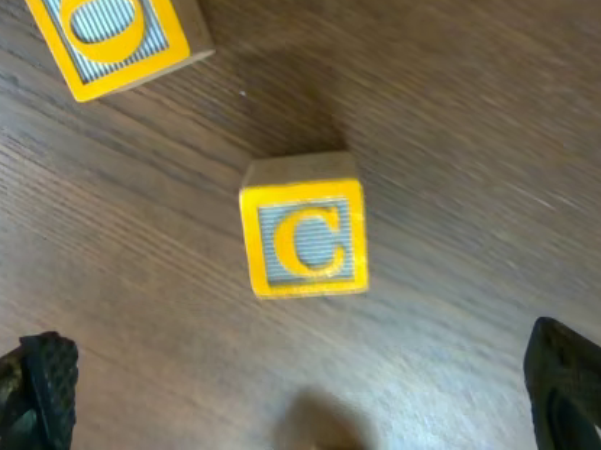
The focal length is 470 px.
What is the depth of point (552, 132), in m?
0.136
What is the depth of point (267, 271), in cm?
11.9
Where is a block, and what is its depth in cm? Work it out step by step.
Pixel: (303, 217)
Opposite edges: (243, 229), (363, 221)
Apparent span = sqrt((363 - 243)^2 + (229 - 221)^2) = 120 px
Physical span ≈ 2.9 cm
Distance = focal length * physical span / apparent span = 470 * 2.9 / 120 = 11.4 cm
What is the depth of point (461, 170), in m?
0.140
